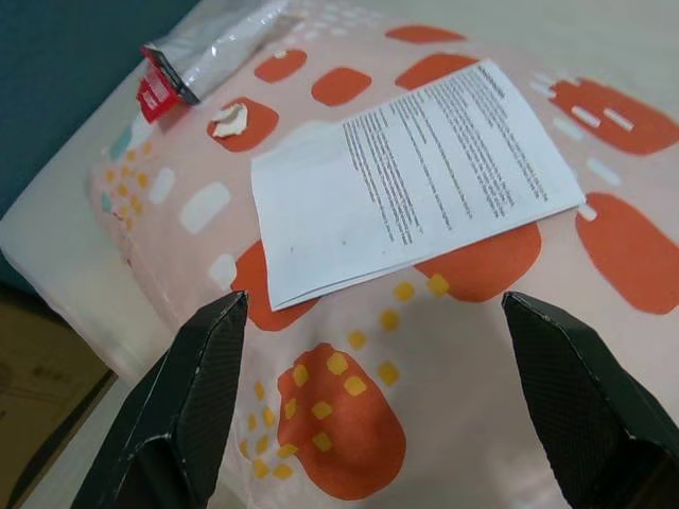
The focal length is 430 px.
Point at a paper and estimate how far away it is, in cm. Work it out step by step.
Pixel: (451, 164)
Edges: (261, 230), (542, 128)
Span in pixels = √((542 - 261)² + (230 - 128)²) = 299 px
True span ≈ 16.9 cm
Depth = focal length · true span / span in pixels = 430 · 16.9 / 299 = 24.3 cm
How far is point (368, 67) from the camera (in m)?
0.316
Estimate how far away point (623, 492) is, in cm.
6.7
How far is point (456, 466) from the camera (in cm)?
17.0
